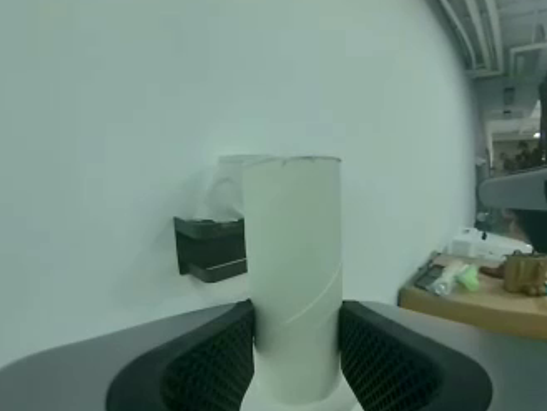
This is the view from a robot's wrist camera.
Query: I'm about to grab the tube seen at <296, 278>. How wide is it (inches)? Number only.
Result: 1.5
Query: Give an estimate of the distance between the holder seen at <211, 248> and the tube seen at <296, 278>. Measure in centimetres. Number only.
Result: 34.1
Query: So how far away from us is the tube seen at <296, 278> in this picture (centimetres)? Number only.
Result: 8.8
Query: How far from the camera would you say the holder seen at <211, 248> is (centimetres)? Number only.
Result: 39.3
